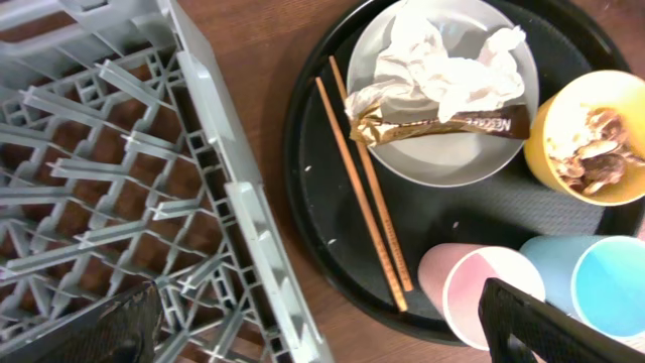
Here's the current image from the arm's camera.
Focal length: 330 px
Q: How far forward is the small yellow bowl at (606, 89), measured from the fingertips along where the gripper points? Give it in metres. No need to be exact.
A: 0.24
Q: How far forward is the blue cup, measured from the fingertips along where the gripper points? Give it in metres. No need to be exact.
A: 0.16
Q: How far forward is the white napkin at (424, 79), measured from the fingertips along where the gripper points? Give it in metres. No need to be exact.
A: 0.21
Q: How far forward is the round black tray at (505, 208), measured from the fingertips along where the gripper points? Give it in metres. No need to be exact.
A: 0.21
Q: How far to the side of the end effector does the white napkin lie? Give it in metres. No need to be exact. Positive means left.
A: -0.08
Q: Before grasping the round black tray, does the gripper need to go left? Return a boolean.
A: false
Q: Is the tool tip left of the small yellow bowl? Return a boolean.
A: true
Q: Whether the blue cup is to the gripper's right. Return a boolean.
A: true
